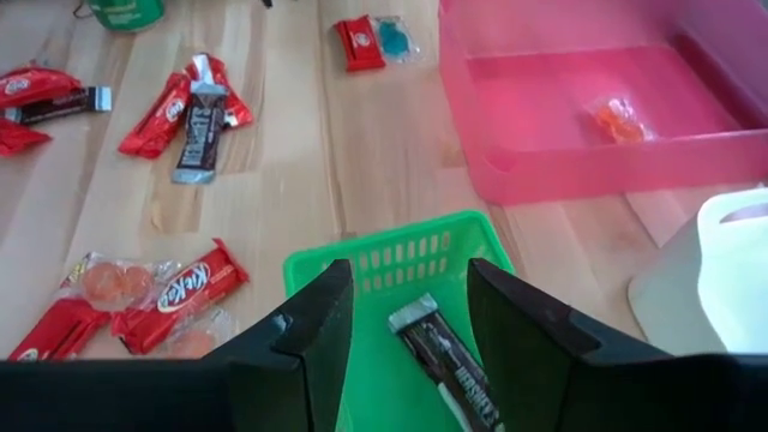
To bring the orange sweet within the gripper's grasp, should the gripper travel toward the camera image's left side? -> no
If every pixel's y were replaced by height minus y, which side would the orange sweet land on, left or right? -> right
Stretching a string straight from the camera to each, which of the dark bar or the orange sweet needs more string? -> the orange sweet
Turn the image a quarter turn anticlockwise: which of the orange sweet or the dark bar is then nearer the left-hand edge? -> the orange sweet
